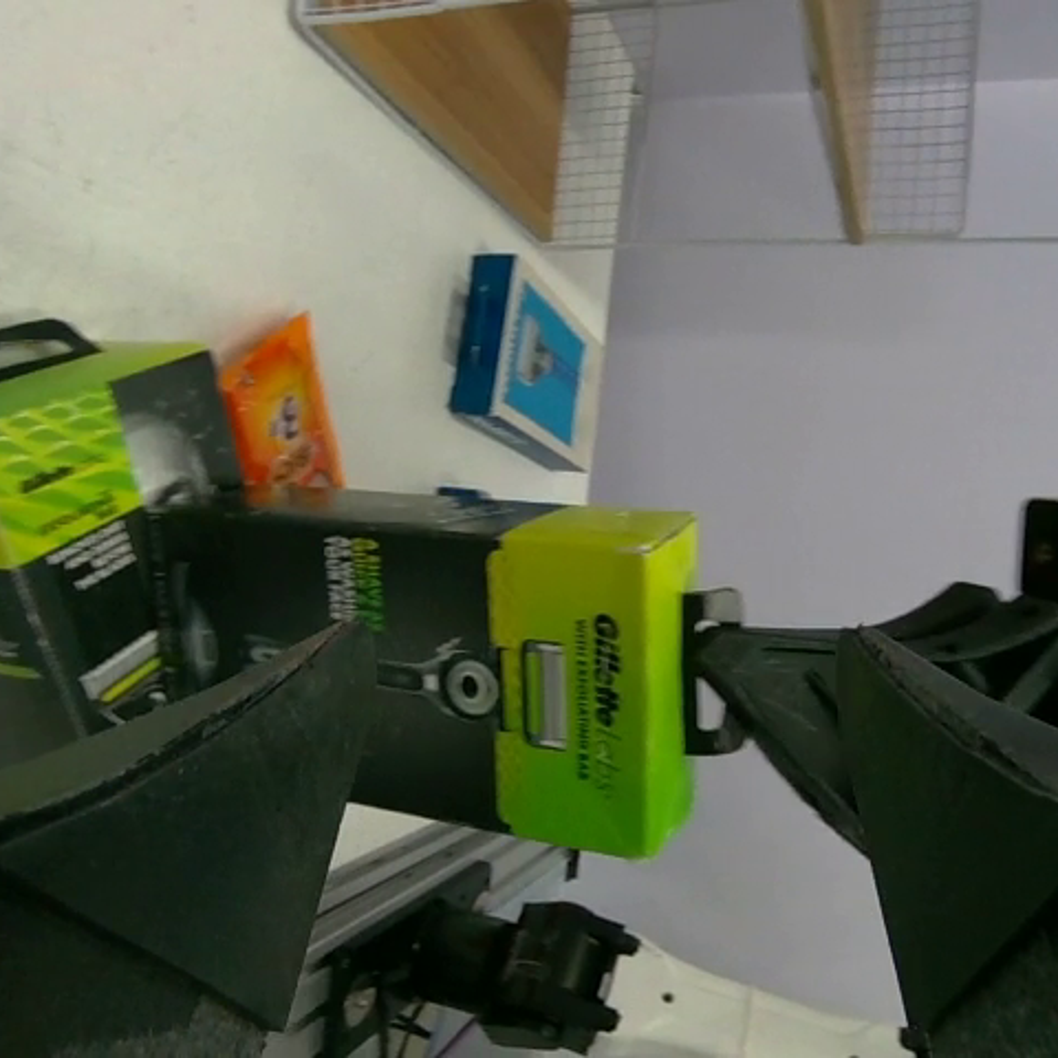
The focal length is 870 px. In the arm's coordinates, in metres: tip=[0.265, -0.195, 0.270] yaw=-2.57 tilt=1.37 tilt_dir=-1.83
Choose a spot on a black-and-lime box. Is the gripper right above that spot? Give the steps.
Black-and-lime box: at (65, 430)
Spot straight below the gripper: left of the image
Error right in the image ≈ 0.067 m
Error up in the image ≈ 0.030 m
Image right, in the arm's axes = (cos(yaw), sin(yaw)) = (cos(-2.57), sin(-2.57)) = (-0.841, -0.541)
Image up, in the arm's axes = (-sin(yaw), cos(yaw)) = (0.541, -0.841)
Move = error right · image right + error up · image up = 0.067 · (-0.841, -0.541) + 0.030 · (0.541, -0.841) = (-0.040, -0.061) m
Goal = tip + move = (0.265, -0.195) + (-0.040, -0.061) = (0.225, -0.256) m
Distance to move = √((-0.040)² + (-0.061)²) = 0.073 m
Lined up (within 0.02 m)? 0.073 ≥ 0.02, so no
